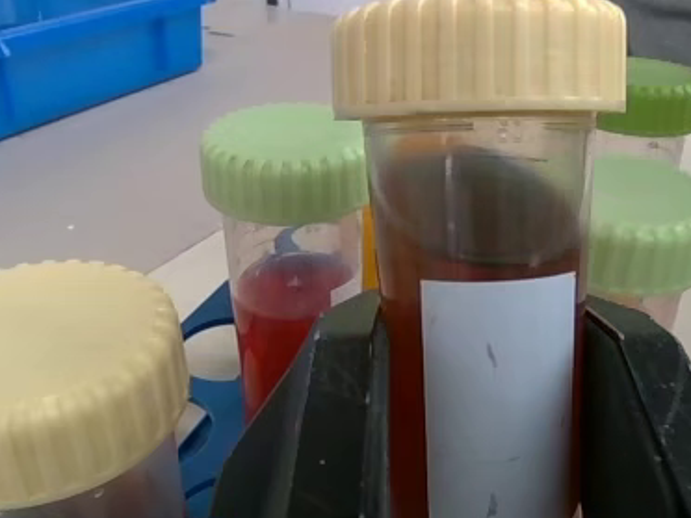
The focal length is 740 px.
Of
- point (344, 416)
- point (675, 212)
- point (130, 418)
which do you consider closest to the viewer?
point (344, 416)

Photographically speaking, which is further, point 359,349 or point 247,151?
point 247,151

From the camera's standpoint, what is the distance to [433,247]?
7.6 centimetres

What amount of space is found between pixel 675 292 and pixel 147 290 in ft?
0.28

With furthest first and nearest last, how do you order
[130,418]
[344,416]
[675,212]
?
[675,212]
[130,418]
[344,416]

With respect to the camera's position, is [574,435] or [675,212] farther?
[675,212]

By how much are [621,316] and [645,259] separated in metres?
0.04

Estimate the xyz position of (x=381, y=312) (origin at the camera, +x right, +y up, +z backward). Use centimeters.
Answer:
(0.4, -0.6, -8.5)

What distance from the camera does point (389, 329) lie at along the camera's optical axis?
0.08 m

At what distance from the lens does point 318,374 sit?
0.07m

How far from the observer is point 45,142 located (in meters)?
0.44

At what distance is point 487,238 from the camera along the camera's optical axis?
0.242 feet

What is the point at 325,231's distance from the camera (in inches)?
5.50

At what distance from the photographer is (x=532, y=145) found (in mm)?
72

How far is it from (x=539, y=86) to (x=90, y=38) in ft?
1.43

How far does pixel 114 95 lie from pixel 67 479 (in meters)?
0.44

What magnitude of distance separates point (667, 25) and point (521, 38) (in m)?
0.84

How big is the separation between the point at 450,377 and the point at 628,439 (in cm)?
1.9

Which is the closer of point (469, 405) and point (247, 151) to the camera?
point (469, 405)

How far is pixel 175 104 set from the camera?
0.50m

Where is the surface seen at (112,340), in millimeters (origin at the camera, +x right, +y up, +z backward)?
(-28, -10, -93)

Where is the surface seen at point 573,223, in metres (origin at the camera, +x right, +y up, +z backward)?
(0.024, 0.004, -0.076)

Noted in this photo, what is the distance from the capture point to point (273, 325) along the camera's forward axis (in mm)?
153
